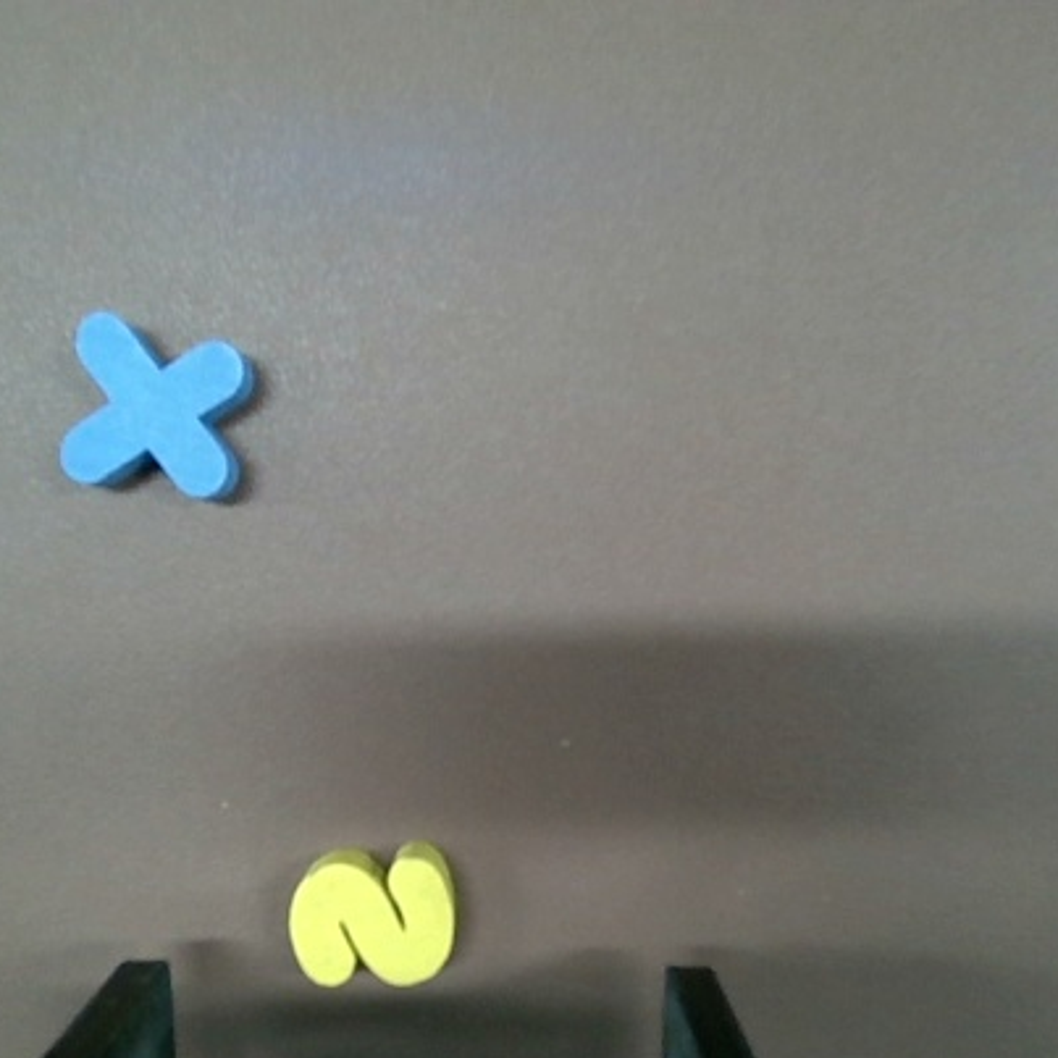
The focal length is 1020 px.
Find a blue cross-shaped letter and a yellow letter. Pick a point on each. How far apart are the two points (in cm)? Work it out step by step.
Blue cross-shaped letter: at (161, 413), depth ~ 14.6 cm
Yellow letter: at (355, 912), depth ~ 15.2 cm
Difference in the image plane ~ 7.8 cm
Depth difference = 15.2 - 14.6 = 0.6 cm
Distance = sqrt(difference in the image plane**2 + depth difference**2) = sqrt(7.8**2 + 0.6**2) = 7.8 cm
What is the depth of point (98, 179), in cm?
15.0
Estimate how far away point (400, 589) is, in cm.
15.6
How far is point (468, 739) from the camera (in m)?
0.16
